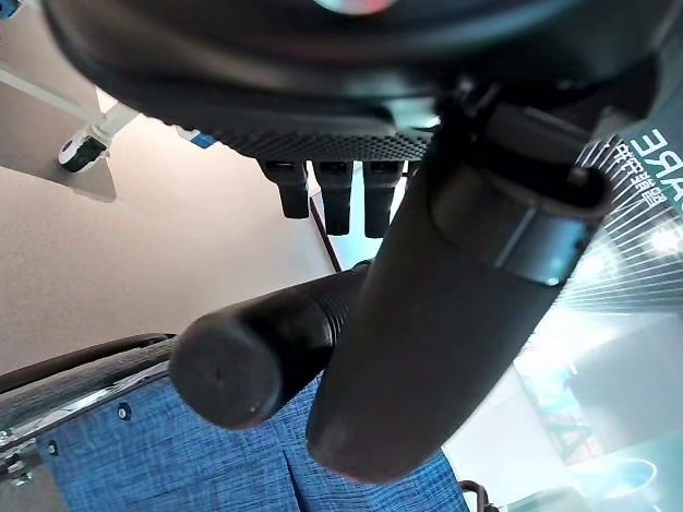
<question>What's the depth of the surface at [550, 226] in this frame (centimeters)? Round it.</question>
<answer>about 4 centimeters</answer>
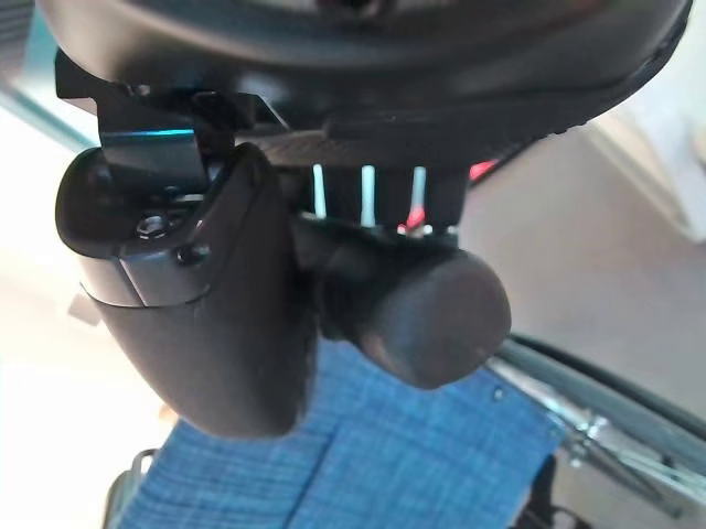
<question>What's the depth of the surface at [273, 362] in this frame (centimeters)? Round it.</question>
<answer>about 7 centimeters</answer>
